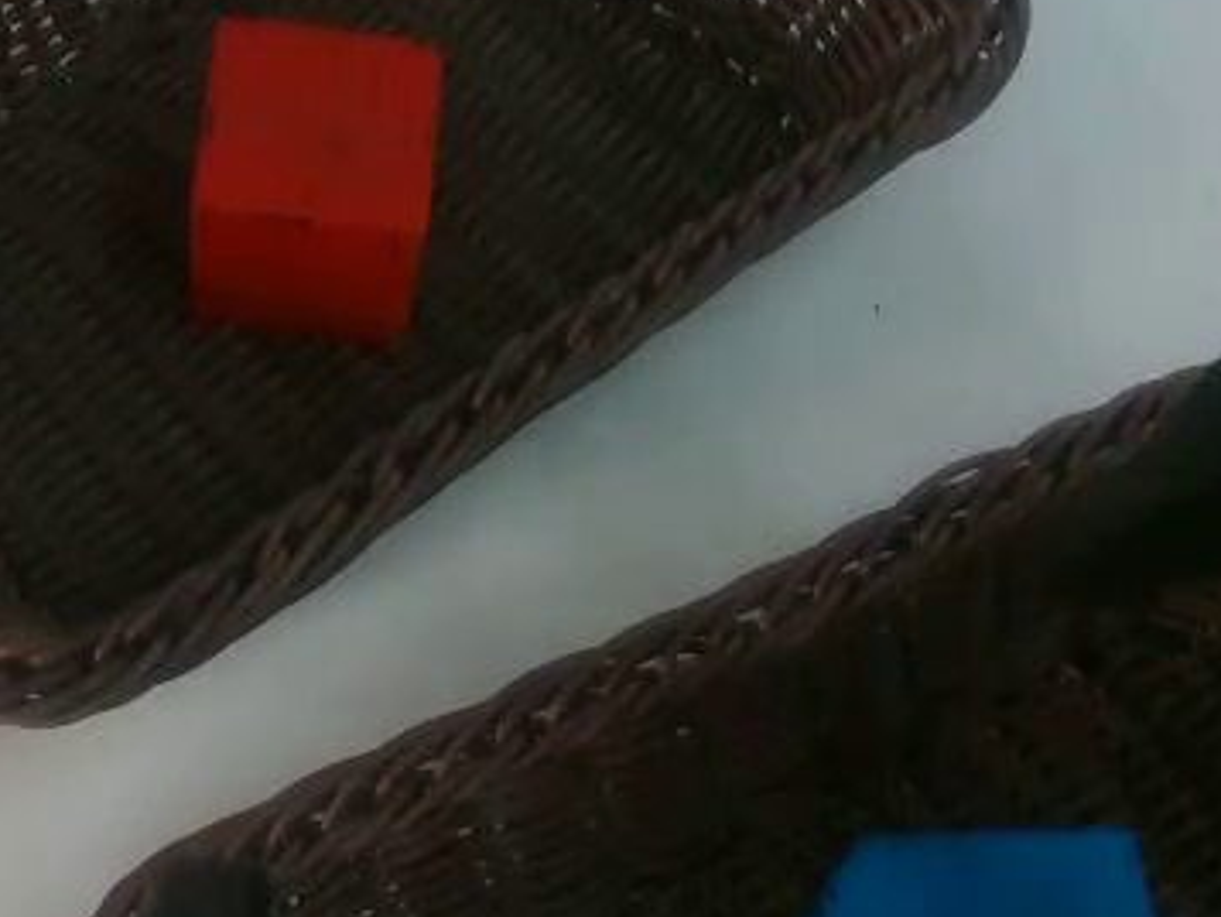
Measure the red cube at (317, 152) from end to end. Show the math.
Physical span ≈ 6.7 cm
Edge pixels: (295, 330), (334, 28)
Apparent span = √((334 − 295)² + (330 − 28)²) = 305 px
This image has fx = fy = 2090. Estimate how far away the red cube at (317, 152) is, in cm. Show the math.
Distance = focal length × physical span ÷ apparent span = 2090 × 6.7 ÷ 305 = 45.9 cm
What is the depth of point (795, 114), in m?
0.512
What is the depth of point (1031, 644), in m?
0.437
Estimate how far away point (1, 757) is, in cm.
43.9
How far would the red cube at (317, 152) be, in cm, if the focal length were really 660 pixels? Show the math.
Distance = focal length × physical span ÷ apparent span = 660 × 6.7 ÷ 305 = 14.5 cm
